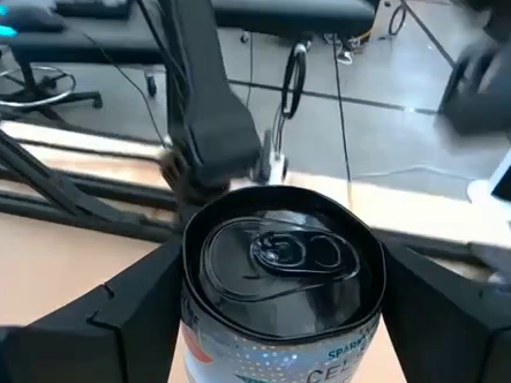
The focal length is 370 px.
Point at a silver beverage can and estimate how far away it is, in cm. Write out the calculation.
Location: (283, 284)
Endpoints: (182, 291), (383, 291)
Size in the image = 383 − 182 = 201 px
Actual size ≈ 5.0 cm
Distance = focal length × actual size ÷ size in the image = 370 × 5.0 ÷ 201 = 9.2 cm
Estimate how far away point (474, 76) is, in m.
0.163
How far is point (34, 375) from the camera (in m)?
0.041
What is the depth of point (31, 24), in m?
0.706
